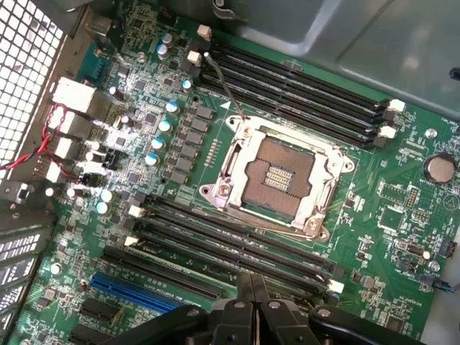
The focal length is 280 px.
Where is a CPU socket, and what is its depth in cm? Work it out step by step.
Position in the image: (282, 172)
Edges: (225, 160), (330, 199)
Span in the image = √((330 − 225)² + (199 − 160)²) = 112 px
Actual span ≈ 8.3 cm
Depth = focal length × actual span ÷ span in the image = 280 × 8.3 ÷ 112 = 20.8 cm
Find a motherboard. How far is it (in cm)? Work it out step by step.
Position in the image: (232, 158)
Edges: (73, 172), (454, 248)
Span in the image = √((454 − 73)² + (248 − 172)²) = 389 px
Actual span ≈ 29.1 cm
Depth = focal length × actual span ÷ span in the image = 280 × 29.1 ÷ 389 = 20.9 cm
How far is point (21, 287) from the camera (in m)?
0.199
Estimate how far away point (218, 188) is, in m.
0.207
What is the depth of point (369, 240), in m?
0.213
